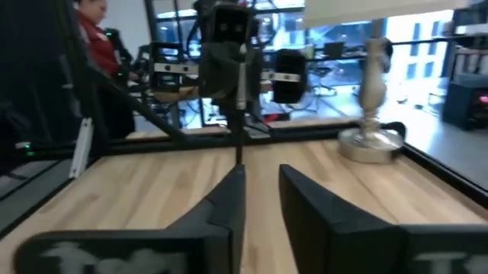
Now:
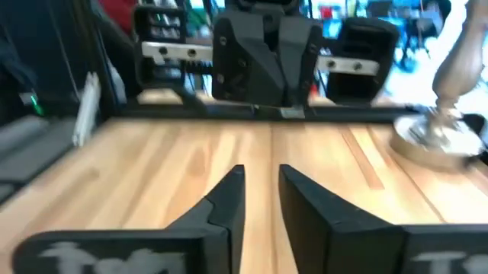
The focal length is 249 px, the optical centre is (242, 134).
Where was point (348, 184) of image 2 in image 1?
hidden
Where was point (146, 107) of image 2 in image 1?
[134, 143]
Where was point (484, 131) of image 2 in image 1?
[406, 134]
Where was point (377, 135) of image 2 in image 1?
[328, 145]
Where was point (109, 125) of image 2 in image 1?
[102, 161]
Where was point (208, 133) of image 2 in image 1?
[190, 158]
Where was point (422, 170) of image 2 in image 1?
[363, 167]
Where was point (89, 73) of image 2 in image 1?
[84, 119]
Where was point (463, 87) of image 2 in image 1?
[378, 100]
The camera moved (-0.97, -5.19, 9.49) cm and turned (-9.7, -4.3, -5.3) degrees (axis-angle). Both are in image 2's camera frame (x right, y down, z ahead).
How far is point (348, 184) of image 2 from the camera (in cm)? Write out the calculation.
Same point in image 1: hidden, so can't triangulate
Depth ≈ 36.9 cm
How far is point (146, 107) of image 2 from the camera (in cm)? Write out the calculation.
Same point in image 1: (134, 143)
Lens distortion: small
Without the rotation = (134, 143) rotated by (9.7, 4.3, 5.3) degrees = (156, 92)
Disparity in y = 92 − 107 = -15 px
Pixels from centre = 92 − 134 = -42 px
Depth = (focal length × move down − pixels from centre × move ahead) ÷ disparity = (249 × (-5.19) − (-42) × 9.49) ÷ (-15) = (-1292.31 − (-398.58)) ÷ (-15) = -893.73 ÷ (-15) = 59.6 cm
